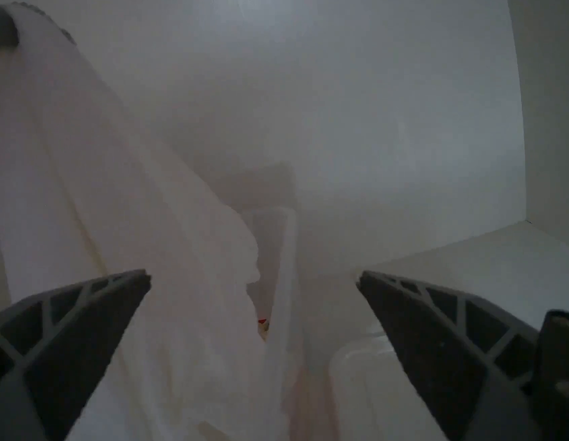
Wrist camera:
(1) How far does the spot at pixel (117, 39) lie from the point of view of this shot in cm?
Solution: Approximately 49.8 cm
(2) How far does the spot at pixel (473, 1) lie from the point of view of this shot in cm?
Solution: Approximately 51.9 cm
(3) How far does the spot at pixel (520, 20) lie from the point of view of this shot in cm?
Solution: Approximately 51.1 cm
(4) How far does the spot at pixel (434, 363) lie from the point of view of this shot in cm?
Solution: Approximately 7.9 cm
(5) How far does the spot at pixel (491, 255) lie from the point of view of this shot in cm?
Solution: Approximately 63.1 cm
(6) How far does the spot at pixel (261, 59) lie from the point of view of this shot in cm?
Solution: Approximately 53.6 cm
